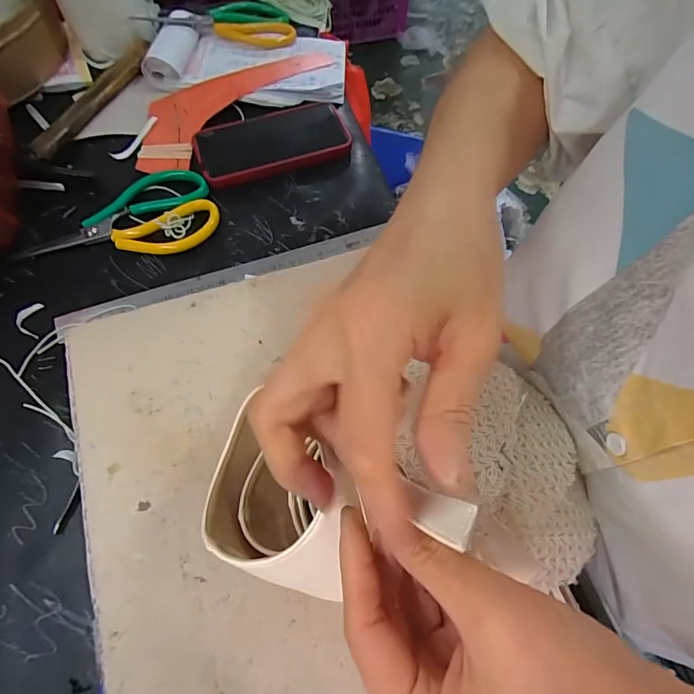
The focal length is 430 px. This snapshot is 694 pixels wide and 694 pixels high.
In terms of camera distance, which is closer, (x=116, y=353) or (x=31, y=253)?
(x=116, y=353)

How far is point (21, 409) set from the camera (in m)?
0.35

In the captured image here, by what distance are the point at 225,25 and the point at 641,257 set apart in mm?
589

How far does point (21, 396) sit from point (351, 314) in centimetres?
35.2

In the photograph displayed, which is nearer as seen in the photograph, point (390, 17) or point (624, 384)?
point (624, 384)

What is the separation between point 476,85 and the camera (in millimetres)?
229

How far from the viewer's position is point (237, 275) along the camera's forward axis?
41.2 centimetres

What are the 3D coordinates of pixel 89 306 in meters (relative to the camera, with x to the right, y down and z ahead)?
(-0.235, -0.036, 0.394)

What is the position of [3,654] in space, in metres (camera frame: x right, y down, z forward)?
(-0.228, 0.205, 0.281)

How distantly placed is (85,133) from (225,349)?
0.34 m

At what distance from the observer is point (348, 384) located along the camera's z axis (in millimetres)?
137

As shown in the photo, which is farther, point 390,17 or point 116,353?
point 390,17

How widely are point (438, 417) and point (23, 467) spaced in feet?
1.14

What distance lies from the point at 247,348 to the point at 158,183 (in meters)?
0.24

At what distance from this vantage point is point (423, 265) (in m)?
0.15

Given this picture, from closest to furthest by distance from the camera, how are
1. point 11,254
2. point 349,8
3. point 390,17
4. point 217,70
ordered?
point 11,254 → point 217,70 → point 349,8 → point 390,17

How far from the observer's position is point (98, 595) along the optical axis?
0.28 metres

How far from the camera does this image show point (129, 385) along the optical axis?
33.8cm

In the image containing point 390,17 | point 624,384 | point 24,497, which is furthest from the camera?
point 390,17

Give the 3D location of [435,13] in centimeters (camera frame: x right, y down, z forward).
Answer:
(45.5, -170.9, 222.9)

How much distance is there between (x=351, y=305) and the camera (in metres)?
0.14

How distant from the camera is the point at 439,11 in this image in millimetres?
2243

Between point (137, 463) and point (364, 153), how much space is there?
40.3 cm
